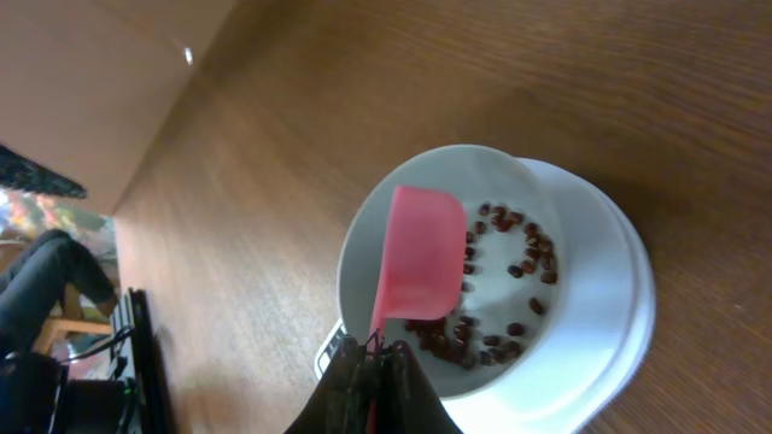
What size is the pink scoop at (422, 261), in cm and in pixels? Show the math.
Actual span ≈ 3.8 cm
Endpoints: (413, 318), (434, 191)
Span in pixels = √((434 − 413)² + (318 − 191)²) = 129 px
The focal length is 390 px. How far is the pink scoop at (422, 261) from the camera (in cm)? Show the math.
Depth = focal length × actual span ÷ span in pixels = 390 × 3.8 ÷ 129 = 11.5 cm
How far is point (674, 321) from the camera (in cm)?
18.7
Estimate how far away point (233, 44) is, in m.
0.720
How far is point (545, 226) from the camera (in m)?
0.192
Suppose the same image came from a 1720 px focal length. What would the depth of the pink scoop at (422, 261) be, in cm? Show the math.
Depth = focal length × actual span ÷ span in pixels = 1720 × 3.8 ÷ 129 = 50.7 cm
